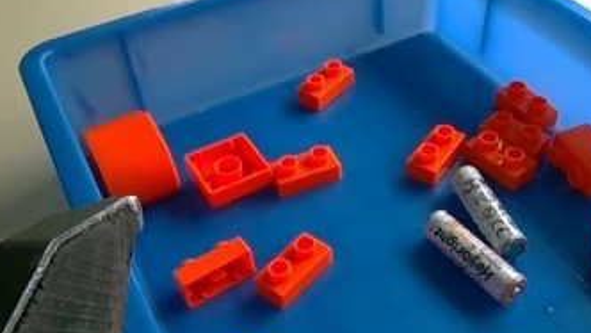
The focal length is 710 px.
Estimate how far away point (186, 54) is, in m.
0.34
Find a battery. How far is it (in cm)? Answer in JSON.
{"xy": [463, 248], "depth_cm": 27.1}
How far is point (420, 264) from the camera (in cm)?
28.2
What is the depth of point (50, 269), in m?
0.07
